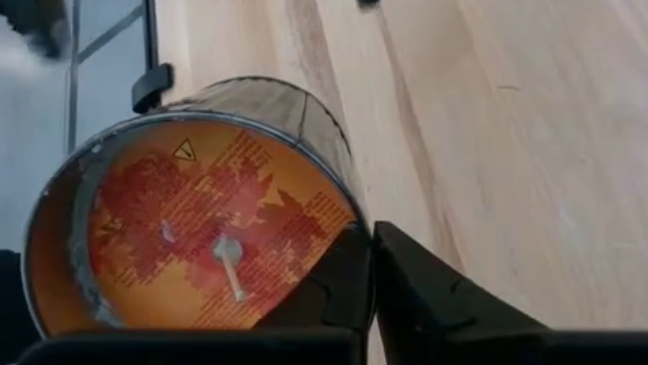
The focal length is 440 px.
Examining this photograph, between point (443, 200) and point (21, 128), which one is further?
point (21, 128)

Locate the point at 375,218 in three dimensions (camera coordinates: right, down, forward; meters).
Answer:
(0.032, 0.022, 0.278)

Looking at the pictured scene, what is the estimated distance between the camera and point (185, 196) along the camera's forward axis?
0.346 ft

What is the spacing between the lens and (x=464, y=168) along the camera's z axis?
25.2 cm

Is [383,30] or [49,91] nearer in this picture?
[383,30]

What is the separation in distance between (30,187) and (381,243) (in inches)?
105.24

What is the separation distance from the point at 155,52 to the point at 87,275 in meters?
0.388

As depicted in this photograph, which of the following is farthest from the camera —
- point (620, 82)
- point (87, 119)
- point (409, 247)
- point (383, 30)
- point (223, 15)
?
point (87, 119)

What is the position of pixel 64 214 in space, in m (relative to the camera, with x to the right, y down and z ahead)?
(-0.060, 0.007, 0.101)

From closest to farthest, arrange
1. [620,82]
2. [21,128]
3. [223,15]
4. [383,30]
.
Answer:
[620,82]
[383,30]
[223,15]
[21,128]

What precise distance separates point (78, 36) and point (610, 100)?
2.621 metres

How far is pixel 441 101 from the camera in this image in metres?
0.266

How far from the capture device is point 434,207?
0.847 ft

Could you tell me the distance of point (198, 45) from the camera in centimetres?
40.8

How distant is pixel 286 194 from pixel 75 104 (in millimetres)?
2442

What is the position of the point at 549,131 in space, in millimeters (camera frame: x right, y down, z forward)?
(120, -27, 230)

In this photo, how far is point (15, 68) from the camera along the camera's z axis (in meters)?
2.651

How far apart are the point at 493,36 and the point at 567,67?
0.046 meters

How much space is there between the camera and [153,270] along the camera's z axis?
0.108m

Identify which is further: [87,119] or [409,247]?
[87,119]

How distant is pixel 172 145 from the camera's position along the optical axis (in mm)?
102

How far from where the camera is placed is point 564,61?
231 mm

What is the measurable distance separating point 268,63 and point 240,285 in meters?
0.272
